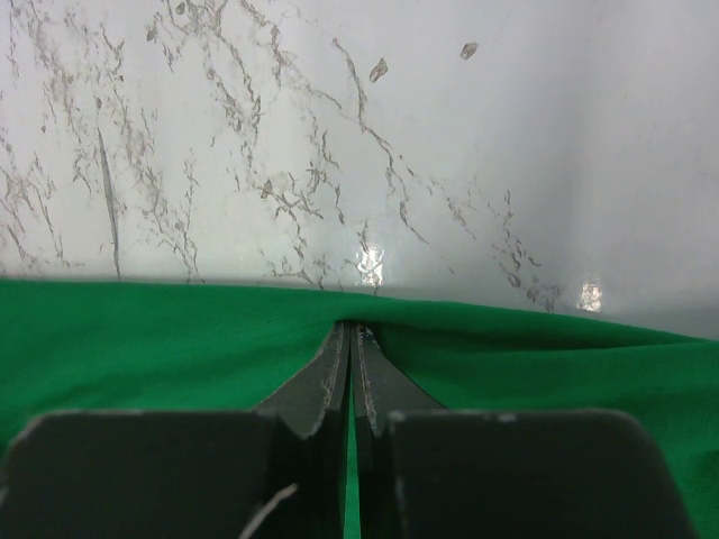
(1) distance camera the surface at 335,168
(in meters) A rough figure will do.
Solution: about 0.15 meters
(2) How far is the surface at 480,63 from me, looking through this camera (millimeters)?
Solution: about 124 millimeters
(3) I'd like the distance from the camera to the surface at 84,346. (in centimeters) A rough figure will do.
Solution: about 20 centimeters
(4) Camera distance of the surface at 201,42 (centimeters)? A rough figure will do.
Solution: about 16 centimeters
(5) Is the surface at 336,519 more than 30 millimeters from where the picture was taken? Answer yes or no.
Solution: yes
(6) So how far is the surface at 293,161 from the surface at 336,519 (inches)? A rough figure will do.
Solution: about 4 inches
